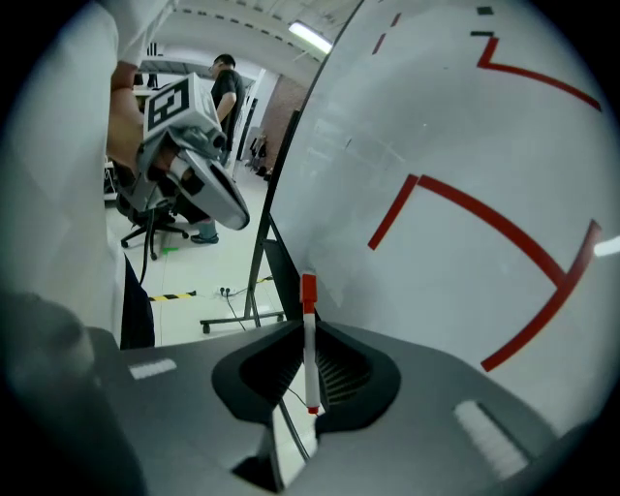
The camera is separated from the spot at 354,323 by 15.4 cm.
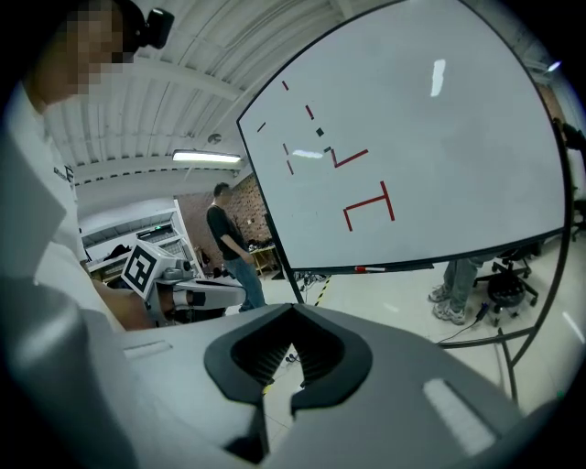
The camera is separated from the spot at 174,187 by 226.8 cm.
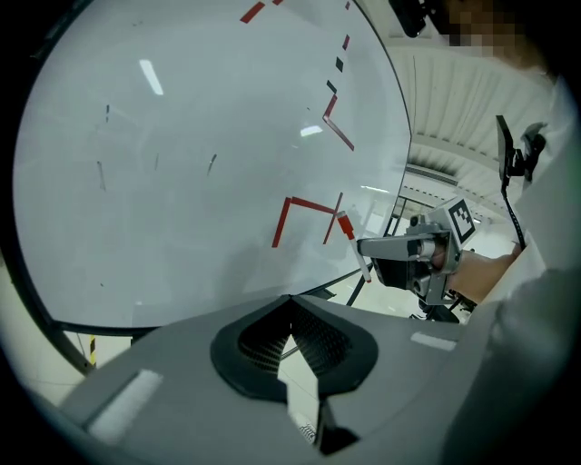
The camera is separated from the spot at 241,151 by 13.4 cm.
